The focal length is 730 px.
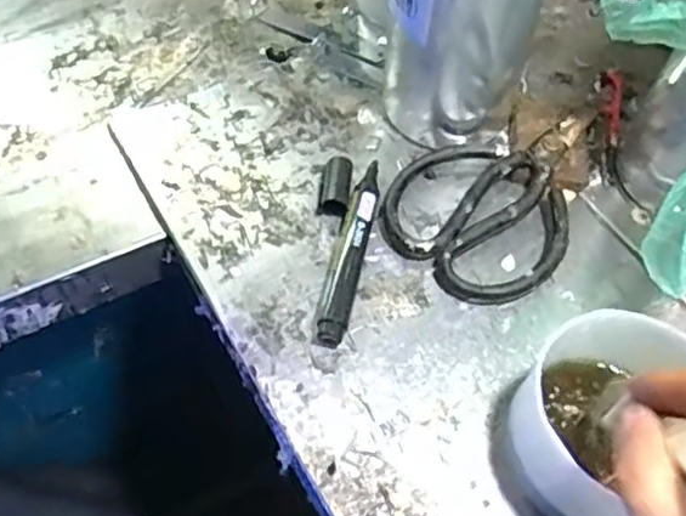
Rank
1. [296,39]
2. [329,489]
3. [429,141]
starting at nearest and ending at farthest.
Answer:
[329,489], [429,141], [296,39]

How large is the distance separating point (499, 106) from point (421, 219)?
0.097m

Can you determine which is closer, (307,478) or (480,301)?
(307,478)

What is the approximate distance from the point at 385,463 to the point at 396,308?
8.8cm

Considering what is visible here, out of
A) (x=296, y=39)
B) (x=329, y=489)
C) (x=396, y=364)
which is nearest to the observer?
(x=329, y=489)

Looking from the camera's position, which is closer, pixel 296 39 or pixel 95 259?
pixel 95 259

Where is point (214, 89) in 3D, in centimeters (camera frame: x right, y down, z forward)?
(-8.7, -11.4, 49.6)

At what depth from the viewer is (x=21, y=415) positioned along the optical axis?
1.881ft

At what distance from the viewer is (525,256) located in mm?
437

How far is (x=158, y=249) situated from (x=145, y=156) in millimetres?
65

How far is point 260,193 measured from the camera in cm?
44.6

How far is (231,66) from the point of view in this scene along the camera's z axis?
516 millimetres

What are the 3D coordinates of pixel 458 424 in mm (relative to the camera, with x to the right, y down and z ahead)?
(59, 85, 371)

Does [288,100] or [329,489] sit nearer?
[329,489]

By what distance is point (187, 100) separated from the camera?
488mm

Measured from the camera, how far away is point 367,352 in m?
0.389

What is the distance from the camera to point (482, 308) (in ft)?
1.346

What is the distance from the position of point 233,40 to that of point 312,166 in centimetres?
14.2

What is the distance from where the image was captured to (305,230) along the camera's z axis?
43.2cm

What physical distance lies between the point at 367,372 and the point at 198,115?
8.23 inches

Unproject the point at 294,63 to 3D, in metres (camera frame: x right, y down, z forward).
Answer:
(-0.034, -0.137, 0.514)

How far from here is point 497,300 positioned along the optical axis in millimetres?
414

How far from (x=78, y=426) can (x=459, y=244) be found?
368 millimetres
